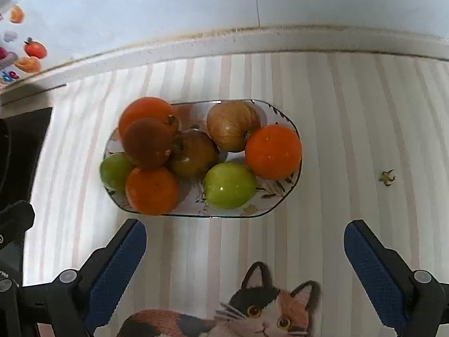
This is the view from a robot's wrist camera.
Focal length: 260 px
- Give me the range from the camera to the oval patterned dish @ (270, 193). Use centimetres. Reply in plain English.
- The distance between the lens and the oval patterned dish @ (270, 193) is 30.8 centimetres.
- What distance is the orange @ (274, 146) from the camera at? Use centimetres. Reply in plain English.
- The orange @ (274, 146) lies at roughly 27.9 centimetres from the camera.
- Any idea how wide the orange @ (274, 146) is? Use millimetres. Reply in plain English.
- To fit around the orange @ (274, 146), the fingers should spread 63 millimetres.
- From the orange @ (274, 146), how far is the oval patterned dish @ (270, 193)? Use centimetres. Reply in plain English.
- The straight-line distance between the orange @ (274, 146) and the oval patterned dish @ (270, 193) is 6.4 centimetres.
